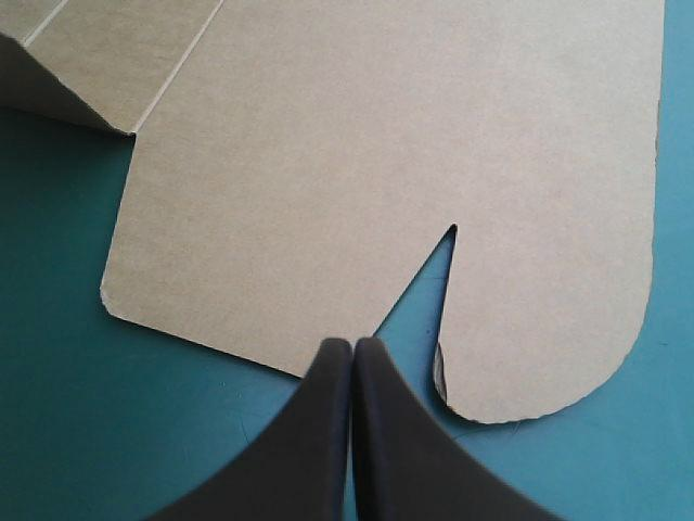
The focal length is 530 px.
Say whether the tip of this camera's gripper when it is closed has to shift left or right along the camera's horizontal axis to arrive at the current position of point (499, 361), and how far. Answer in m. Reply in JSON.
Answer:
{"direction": "right", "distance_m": 0.069}

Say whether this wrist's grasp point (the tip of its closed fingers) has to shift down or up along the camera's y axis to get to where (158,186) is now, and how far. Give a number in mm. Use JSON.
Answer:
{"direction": "up", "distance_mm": 58}

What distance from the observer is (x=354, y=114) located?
30.8 centimetres

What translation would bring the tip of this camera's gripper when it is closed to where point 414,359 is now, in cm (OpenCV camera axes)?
(3.0, 2.4, 12.1)

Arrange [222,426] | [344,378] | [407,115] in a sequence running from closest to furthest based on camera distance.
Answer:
[344,378]
[222,426]
[407,115]

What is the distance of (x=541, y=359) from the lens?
0.247 metres

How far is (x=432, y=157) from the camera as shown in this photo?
11.67 inches

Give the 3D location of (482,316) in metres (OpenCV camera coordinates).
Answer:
(0.065, 0.039, 0.255)

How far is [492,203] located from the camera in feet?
0.933

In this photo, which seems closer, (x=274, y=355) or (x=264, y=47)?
(x=274, y=355)

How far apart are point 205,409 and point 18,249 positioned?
122mm

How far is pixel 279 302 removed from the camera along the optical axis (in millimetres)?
253

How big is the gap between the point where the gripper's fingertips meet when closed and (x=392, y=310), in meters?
0.132

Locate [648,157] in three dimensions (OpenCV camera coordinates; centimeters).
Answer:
(17.2, -4.4, 30.6)

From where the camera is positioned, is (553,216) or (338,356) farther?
(553,216)

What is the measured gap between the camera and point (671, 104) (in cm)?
32.6

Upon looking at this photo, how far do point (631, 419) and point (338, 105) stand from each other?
216mm

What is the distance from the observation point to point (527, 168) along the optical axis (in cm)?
29.5

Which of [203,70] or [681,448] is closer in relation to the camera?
[681,448]

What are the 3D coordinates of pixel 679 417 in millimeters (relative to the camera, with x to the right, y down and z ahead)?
(148, 81, 239)

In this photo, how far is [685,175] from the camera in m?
0.302

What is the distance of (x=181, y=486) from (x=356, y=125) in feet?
0.651

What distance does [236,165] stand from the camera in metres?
0.288

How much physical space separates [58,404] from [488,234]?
8.38 inches

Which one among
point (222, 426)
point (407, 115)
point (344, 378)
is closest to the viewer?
point (344, 378)

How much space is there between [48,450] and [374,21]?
0.295 metres

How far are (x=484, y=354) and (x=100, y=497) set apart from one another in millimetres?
171
